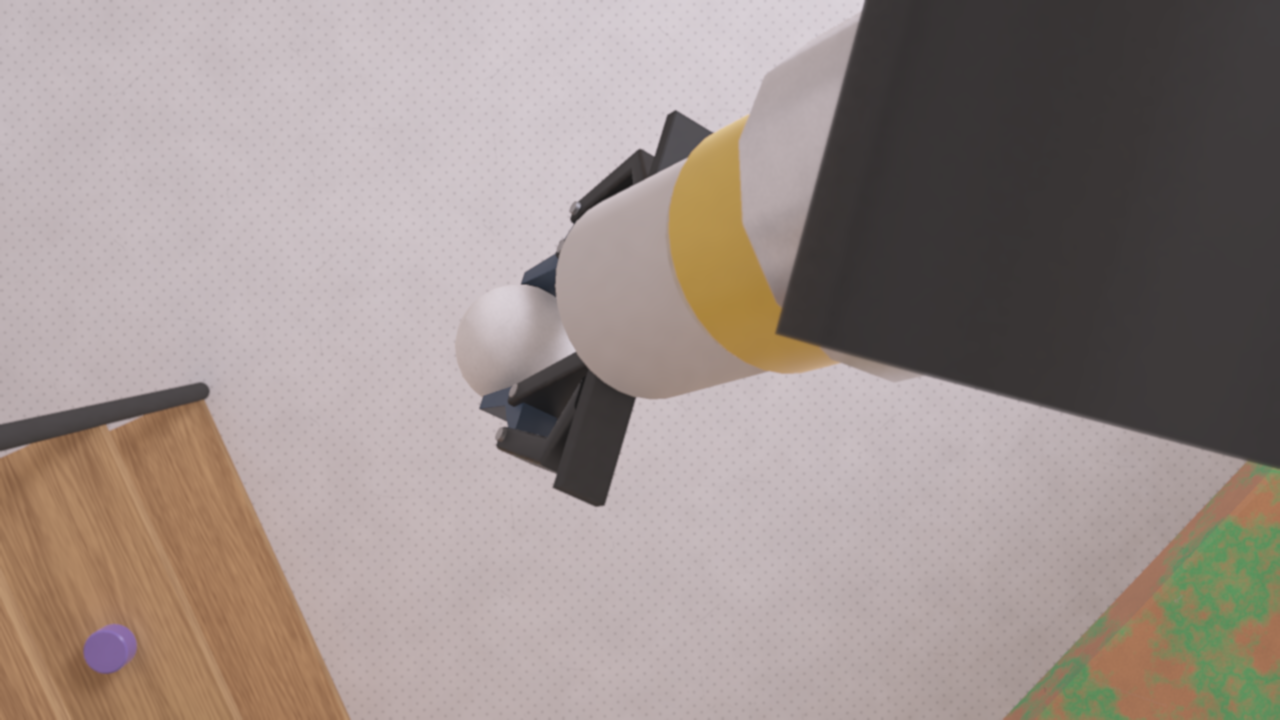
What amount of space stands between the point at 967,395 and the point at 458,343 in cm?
99.5

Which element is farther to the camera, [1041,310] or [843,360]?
[843,360]

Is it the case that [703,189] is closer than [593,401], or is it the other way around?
[703,189]

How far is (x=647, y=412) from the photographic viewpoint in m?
1.39

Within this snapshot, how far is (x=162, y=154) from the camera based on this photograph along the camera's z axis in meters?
1.38

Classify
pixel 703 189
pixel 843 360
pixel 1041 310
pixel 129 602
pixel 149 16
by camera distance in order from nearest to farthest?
1. pixel 1041 310
2. pixel 843 360
3. pixel 703 189
4. pixel 129 602
5. pixel 149 16

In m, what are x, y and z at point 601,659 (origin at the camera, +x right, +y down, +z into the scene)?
(-0.039, 0.301, 1.402)

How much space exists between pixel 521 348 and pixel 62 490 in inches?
31.31

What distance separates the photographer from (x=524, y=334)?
18.10 inches

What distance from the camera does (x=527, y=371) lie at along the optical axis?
46.2cm

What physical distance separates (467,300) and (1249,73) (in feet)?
3.93

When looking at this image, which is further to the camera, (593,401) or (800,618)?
(800,618)

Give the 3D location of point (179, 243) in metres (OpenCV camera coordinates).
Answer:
(-0.457, -0.116, 1.381)

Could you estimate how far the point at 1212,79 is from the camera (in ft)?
0.70

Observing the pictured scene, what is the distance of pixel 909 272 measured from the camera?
0.766 ft

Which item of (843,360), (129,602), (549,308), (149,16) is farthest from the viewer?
(149,16)

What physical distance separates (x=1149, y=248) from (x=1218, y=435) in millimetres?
31

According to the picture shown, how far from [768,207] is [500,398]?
18.2cm

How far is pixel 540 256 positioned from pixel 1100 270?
1.18 meters

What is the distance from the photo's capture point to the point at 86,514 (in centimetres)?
112.3

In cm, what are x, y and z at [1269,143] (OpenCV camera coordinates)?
(9.7, -3.4, 21.6)

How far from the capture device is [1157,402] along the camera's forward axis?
0.22 m

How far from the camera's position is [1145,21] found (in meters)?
0.22
